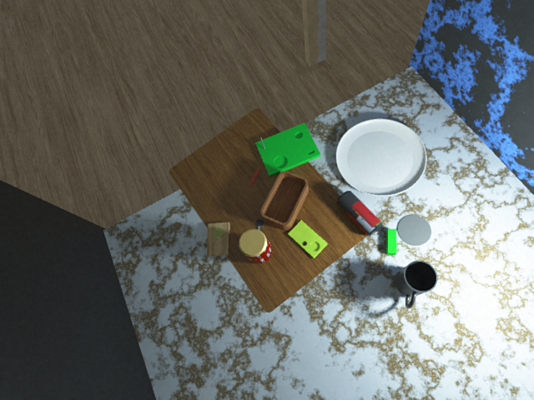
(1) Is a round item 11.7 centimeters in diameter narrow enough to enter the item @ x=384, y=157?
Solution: Yep
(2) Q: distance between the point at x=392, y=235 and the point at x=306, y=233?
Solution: About 23.2 centimeters
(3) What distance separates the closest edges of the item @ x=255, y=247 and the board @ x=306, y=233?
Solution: About 5.8 centimeters
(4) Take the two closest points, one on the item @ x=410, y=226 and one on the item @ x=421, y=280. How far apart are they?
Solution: About 6.2 centimeters
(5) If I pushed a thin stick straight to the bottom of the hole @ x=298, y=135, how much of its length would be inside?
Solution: About 0.8 centimeters
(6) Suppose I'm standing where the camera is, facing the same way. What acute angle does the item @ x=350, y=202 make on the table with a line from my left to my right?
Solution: About 52°
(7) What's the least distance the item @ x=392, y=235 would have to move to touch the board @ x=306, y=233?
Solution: About 15.8 centimeters
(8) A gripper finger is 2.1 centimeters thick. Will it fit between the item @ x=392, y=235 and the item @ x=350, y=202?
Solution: Nope
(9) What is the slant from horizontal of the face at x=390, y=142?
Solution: About 0°
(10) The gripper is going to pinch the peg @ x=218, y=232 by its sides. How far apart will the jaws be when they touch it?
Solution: About 3.2 centimeters
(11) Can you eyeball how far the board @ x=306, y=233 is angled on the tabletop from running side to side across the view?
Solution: About 46°
